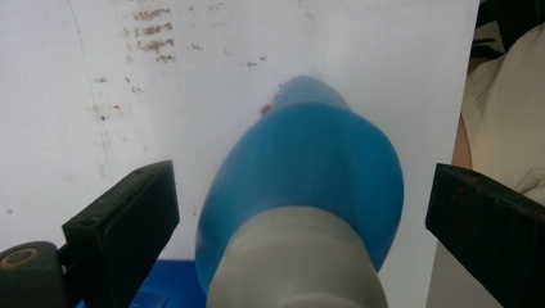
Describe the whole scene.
A blue bottle with a pale cap sits between two black gripper jaws, seen from above. Behind it is a white surface with brownish smudges and specks, and something bright blue shows at the bottom left. Beige fabric is partly visible along the right side.
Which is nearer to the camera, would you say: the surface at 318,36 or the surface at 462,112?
the surface at 318,36
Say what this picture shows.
A blue bottle with a pale grey or white cap is seen from above between two black gripper fingers, over a marked white surface.
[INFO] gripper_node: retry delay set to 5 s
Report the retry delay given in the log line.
The retry delay is 5 s.
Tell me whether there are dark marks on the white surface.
Yes, there are.
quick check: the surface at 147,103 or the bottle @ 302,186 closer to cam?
the bottle @ 302,186
